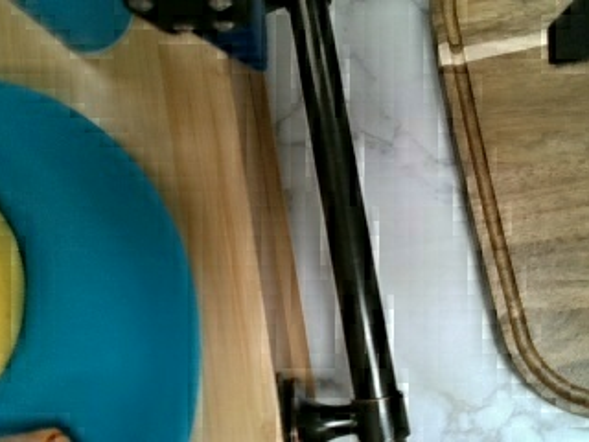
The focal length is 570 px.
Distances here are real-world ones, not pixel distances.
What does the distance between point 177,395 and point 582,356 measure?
0.233m

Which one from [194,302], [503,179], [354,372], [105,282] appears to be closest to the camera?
[194,302]

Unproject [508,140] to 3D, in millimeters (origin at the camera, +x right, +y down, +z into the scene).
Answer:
(131, -49, 347)

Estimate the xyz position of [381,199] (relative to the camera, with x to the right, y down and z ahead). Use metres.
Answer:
(0.057, -0.014, 0.369)

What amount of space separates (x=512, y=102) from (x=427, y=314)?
0.141 metres

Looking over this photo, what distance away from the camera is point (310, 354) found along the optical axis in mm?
359

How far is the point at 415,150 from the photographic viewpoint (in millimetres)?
369

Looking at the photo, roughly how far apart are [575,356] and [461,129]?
0.482 ft

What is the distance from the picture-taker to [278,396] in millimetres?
238

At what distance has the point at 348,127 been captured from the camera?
0.291 m

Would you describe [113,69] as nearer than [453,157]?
Yes

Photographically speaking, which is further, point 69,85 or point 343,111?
point 343,111

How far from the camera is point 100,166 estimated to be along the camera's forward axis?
23.7 cm

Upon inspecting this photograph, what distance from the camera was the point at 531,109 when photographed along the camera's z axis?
0.347 metres

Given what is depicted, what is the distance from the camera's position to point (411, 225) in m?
0.363

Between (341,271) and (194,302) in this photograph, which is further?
(341,271)

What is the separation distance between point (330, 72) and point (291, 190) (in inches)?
4.05

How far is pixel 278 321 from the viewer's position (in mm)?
284

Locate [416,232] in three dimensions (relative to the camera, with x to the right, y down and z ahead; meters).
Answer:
(0.078, 0.008, 0.362)

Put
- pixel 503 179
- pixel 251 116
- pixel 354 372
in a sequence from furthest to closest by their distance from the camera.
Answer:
1. pixel 503 179
2. pixel 251 116
3. pixel 354 372

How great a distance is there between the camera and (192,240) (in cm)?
24.7

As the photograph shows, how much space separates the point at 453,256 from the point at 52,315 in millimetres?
232

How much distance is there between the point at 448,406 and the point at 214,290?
184 mm
